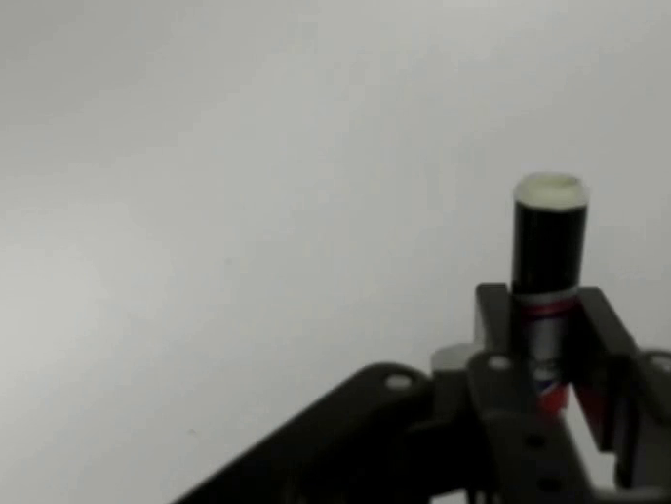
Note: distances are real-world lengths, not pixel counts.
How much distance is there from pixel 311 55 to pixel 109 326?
152 mm

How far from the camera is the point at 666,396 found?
11.2 cm

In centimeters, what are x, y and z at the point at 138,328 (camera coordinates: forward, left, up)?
(33.5, 8.8, -3.5)

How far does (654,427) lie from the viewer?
10.8 centimetres

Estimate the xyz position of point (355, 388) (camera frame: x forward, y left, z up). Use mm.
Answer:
(119, -3, -23)

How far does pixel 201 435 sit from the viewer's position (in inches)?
13.25

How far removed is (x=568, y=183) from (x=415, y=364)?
175 mm

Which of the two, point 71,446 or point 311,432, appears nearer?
point 311,432

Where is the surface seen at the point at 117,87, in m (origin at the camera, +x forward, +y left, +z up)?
(0.326, 0.094, 0.072)

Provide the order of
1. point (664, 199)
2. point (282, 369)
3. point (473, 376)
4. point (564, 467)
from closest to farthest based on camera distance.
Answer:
point (564, 467) < point (473, 376) < point (664, 199) < point (282, 369)

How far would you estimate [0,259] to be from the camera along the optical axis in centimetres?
34.0

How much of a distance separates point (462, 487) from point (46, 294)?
0.264 metres

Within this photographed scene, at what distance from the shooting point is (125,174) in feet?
1.081

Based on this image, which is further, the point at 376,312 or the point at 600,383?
the point at 376,312

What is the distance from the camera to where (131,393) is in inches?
13.34

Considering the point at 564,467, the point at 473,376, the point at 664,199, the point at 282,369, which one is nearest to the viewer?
the point at 564,467

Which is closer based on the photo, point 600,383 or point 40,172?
point 600,383

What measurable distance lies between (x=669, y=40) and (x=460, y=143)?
0.099 metres

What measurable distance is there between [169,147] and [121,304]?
0.074m

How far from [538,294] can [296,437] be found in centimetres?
7.6

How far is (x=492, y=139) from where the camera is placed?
30.7cm

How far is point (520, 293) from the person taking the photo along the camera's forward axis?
6.40 inches

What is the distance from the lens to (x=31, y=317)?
0.341m
